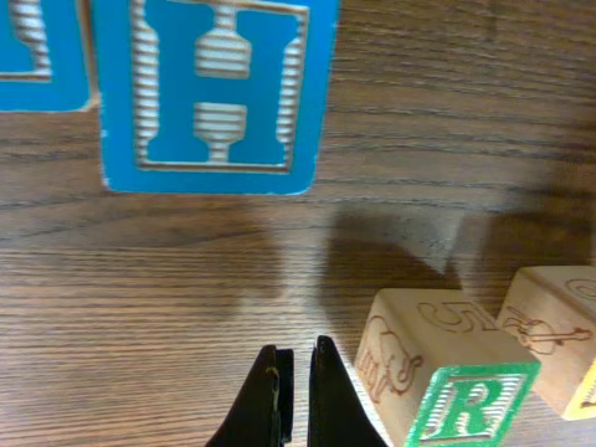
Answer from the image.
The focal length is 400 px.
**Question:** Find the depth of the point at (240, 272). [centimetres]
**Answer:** 10.2 centimetres.

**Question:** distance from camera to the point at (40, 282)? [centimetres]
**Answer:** 9.0 centimetres.

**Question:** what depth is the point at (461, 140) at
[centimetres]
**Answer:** 10.3 centimetres.

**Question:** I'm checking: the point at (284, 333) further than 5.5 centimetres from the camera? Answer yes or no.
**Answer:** Yes.

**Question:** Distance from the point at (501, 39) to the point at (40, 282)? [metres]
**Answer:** 0.120 metres.

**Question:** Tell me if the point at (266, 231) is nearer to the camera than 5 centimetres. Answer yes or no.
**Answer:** No.

